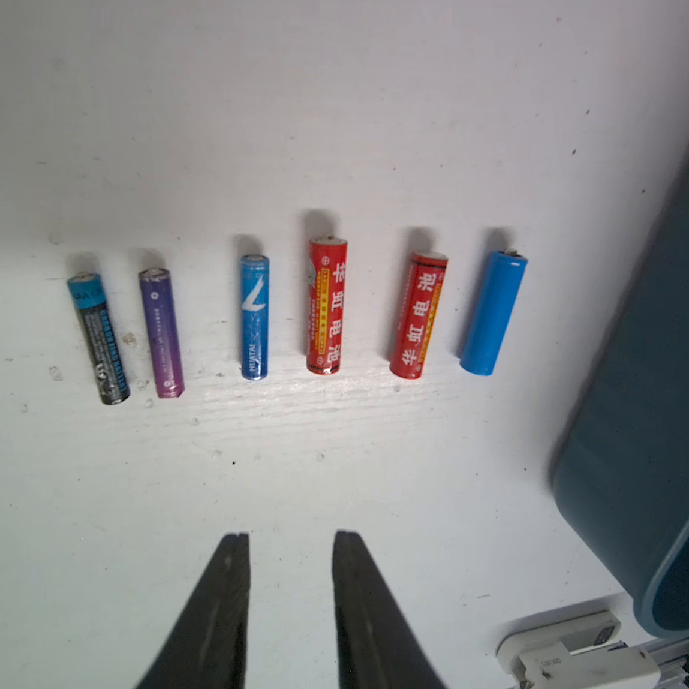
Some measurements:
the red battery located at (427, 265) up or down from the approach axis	up
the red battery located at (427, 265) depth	0.15 metres
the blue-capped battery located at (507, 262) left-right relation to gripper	right
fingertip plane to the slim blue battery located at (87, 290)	0.05 metres
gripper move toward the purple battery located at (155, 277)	0.05 metres to the left, then 0.04 metres up, then 0.06 metres forward
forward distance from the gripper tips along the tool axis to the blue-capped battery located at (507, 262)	0.09 metres
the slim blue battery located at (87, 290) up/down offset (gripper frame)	0.04 metres up
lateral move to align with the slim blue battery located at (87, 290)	0.07 metres to the left
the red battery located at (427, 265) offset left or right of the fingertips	0.05 metres to the right
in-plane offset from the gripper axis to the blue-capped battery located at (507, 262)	0.08 metres to the right, then 0.04 metres up
